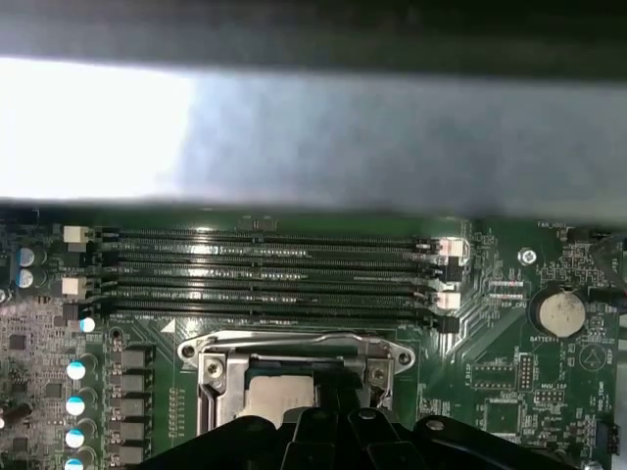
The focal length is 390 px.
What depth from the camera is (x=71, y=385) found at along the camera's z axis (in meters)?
0.17

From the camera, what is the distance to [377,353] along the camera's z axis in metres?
0.17

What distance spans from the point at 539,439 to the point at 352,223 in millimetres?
129

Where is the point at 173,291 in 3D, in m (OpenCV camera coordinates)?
(-0.061, 0.022, 0.169)

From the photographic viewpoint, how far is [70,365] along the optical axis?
16.1 centimetres

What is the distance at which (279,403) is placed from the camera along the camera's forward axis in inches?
6.44

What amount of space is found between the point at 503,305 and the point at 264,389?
11.1cm

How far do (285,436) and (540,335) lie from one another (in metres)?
0.13

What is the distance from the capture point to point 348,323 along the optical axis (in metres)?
0.17

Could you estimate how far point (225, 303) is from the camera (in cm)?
16.9

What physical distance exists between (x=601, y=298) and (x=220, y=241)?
0.557 ft

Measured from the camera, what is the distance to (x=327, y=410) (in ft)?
0.38

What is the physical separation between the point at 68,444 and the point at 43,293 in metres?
0.07

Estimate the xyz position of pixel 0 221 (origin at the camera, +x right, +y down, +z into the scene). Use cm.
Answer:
(-13.8, -0.8, 16.9)

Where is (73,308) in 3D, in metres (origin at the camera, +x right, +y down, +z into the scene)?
(-0.094, 0.027, 0.151)

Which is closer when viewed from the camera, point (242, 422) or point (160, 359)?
point (242, 422)

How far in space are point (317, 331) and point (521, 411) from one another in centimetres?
9.9

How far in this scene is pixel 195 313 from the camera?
0.17 meters

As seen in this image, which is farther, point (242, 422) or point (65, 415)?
point (65, 415)

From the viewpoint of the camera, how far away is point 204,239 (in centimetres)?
16.8
